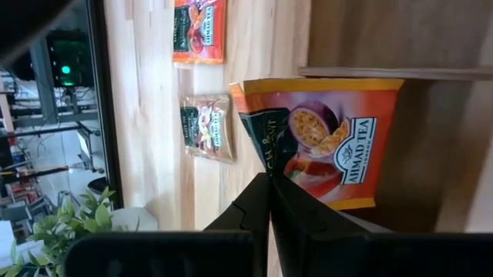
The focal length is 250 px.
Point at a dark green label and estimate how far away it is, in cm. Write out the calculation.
Position in the image: (264, 122)
Endpoints: (254, 144), (292, 134)
Apparent size = √((292 - 254)² + (144 - 134)²) = 39 px
Actual size ≈ 1.6 cm
Depth = focal length × actual size / apparent size = 250 × 1.6 / 39 = 10.3 cm
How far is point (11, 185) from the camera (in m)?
2.28
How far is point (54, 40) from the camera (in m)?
1.77
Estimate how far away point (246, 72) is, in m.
0.21
